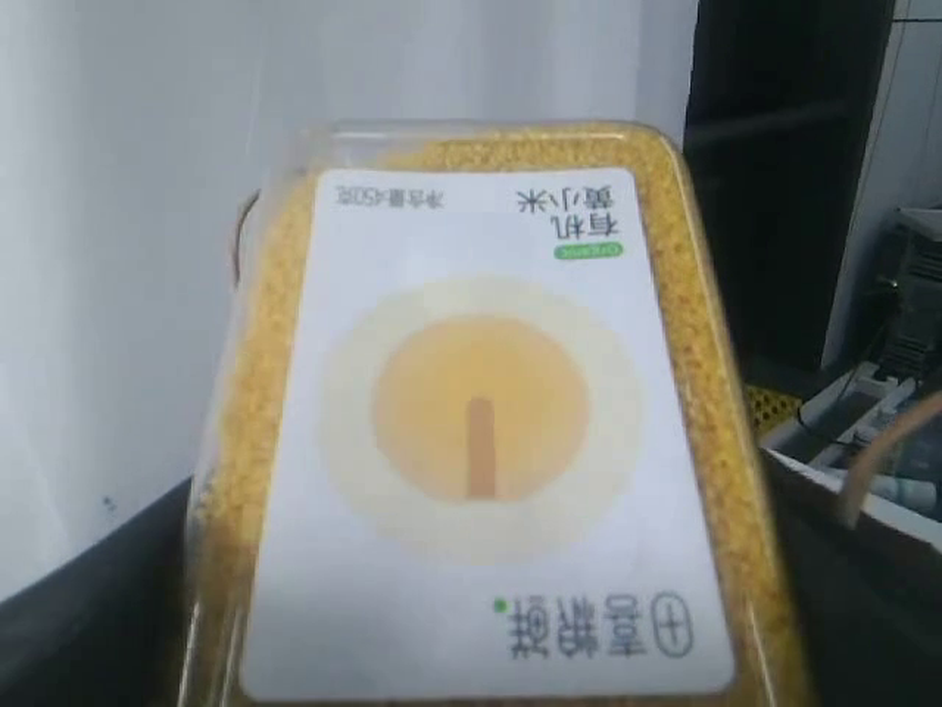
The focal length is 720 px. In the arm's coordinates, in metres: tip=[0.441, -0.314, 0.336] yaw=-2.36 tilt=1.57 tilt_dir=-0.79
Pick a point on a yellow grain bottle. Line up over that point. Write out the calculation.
Yellow grain bottle: pixel (486, 427)
Spot straight below the gripper: (478, 514)
Offset right in the image: about 0.000 m
Offset up in the image: about -0.018 m, after correcting for the viewing angle (in raw pixels, the point is above the landing spot)
Image right, in the arm's axes = (cos(yaw), sin(yaw)) = (cos(-2.36), sin(-2.36)) = (-0.710, -0.704)
Image up, in the arm's axes = (-sin(yaw), cos(yaw)) = (0.704, -0.710)
Move = offset right * image right + offset up * image up = 0.000 * (-0.710, -0.704) + (-0.018) * (0.704, -0.710) = (-0.013, 0.013) m
Target = tip + move = (0.441, -0.314) + (-0.013, 0.013) = (0.428, -0.301) m
Length of the move = sqrt((-0.013)^2 + 0.013^2) = 0.018 m
Already lined up (within 0.02 m)? 0.018 < 0.02, so yes
